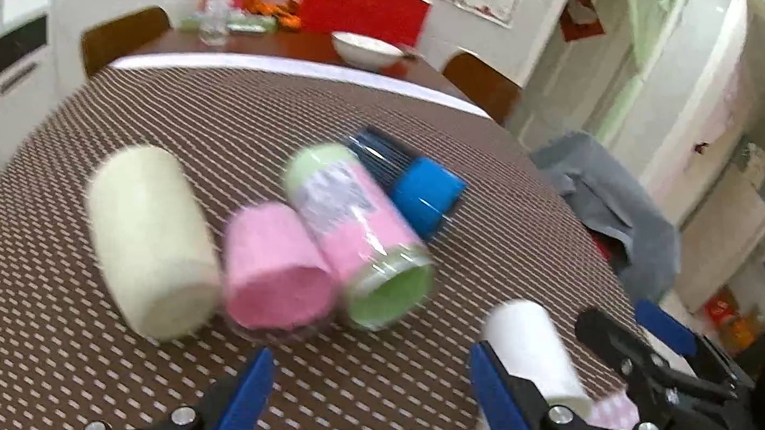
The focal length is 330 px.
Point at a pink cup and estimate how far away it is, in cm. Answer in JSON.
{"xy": [281, 285], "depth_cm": 17.4}
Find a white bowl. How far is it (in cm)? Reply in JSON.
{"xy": [359, 51], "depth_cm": 62.5}
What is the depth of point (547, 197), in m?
0.48
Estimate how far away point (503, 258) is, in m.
0.33
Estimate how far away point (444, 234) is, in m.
0.33
